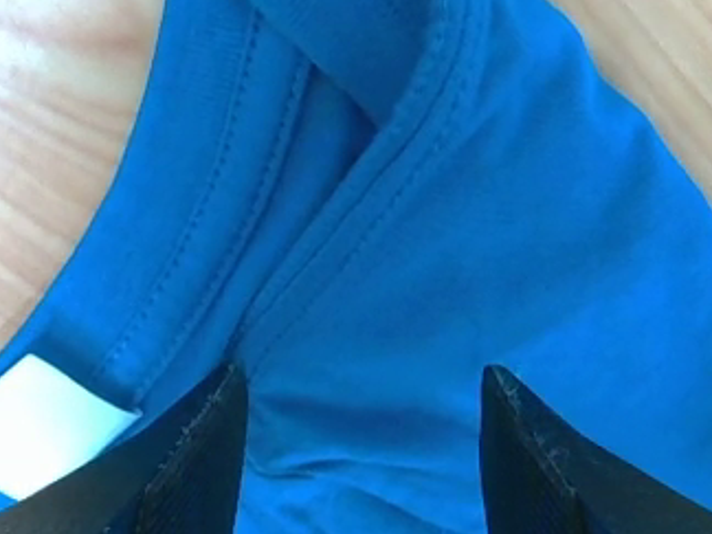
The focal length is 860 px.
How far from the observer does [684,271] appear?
155 mm

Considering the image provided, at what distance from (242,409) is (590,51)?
8.3cm

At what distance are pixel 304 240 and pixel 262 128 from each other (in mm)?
20

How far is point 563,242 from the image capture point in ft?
0.482

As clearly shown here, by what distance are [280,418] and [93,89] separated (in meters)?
0.064

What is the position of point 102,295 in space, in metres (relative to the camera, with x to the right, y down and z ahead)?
(-0.041, 0.005, 0.139)

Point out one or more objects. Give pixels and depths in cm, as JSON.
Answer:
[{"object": "white label", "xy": [27, 420], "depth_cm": 14.4}, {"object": "teal shirt", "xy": [528, 227], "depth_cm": 14.5}]

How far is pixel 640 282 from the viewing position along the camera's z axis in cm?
15.3

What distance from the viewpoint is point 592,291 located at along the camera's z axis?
15.1 centimetres

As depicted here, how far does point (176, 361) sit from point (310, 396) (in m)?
0.024

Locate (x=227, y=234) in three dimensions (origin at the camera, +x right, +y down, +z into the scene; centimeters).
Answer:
(-2.1, -0.5, 13.8)

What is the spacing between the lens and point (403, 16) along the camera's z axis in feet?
0.415

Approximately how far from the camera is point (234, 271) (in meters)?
0.141

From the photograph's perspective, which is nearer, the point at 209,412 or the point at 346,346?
the point at 209,412

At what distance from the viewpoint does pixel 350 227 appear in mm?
139

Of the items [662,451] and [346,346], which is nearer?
[346,346]

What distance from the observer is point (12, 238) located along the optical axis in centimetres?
13.6

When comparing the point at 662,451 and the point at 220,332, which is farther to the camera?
the point at 662,451
